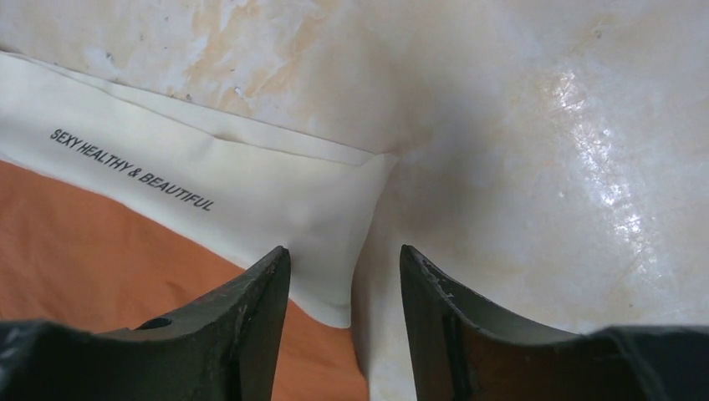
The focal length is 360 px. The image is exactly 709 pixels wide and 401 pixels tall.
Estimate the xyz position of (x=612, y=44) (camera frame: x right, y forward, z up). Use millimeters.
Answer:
(86, 119, 53)

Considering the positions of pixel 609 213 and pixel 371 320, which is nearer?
pixel 609 213

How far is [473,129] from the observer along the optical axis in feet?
0.458

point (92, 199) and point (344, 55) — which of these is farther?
point (92, 199)

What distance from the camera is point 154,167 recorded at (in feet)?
0.639

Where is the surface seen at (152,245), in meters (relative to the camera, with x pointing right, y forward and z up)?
(-0.118, 0.209, -0.025)

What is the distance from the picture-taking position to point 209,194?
0.184 meters

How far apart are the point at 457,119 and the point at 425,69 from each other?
0.076ft

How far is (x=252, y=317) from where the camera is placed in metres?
0.091

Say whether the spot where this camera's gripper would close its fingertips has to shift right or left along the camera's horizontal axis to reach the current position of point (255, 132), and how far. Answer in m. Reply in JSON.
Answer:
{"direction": "left", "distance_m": 0.044}

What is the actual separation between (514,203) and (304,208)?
9.0cm

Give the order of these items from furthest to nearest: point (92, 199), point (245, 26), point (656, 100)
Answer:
point (92, 199)
point (245, 26)
point (656, 100)

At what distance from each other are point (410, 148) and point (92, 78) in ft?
0.607

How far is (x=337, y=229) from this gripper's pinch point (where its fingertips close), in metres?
0.018

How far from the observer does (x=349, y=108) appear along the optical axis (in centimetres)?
15.5

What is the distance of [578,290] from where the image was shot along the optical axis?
5.45 inches

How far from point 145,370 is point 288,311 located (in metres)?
0.141

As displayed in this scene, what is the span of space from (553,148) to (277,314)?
0.377ft

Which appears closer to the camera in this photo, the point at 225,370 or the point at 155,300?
the point at 225,370

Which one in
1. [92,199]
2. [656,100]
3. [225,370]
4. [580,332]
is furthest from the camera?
[92,199]

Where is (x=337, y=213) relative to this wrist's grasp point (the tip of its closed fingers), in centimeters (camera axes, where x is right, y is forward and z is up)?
(-0.4, 1.4, 1.6)

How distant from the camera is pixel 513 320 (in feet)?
0.253

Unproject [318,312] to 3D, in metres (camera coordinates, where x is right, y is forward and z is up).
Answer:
(-0.018, 0.177, -0.054)

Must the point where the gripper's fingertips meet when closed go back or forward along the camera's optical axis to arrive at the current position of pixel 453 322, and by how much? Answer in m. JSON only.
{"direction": "back", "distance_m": 0.073}

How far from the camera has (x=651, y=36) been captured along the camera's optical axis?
0.115 m

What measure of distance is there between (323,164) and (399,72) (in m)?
0.051

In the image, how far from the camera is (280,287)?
0.125 m
